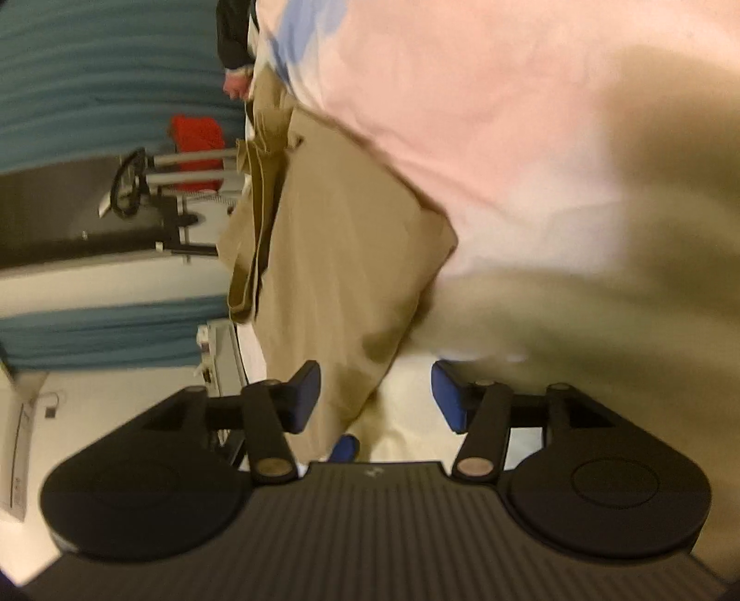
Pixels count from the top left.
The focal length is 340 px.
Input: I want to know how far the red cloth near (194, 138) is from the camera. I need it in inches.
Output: Approx. 40.3 in
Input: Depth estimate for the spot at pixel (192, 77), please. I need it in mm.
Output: Approx. 1127 mm
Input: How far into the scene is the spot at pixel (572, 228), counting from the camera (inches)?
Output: Approx. 3.9 in
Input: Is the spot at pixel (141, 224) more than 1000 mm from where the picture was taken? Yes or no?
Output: Yes
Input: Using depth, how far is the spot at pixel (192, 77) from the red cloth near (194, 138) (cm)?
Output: Approx. 41.9 cm
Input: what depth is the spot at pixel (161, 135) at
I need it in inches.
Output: Approx. 47.0 in
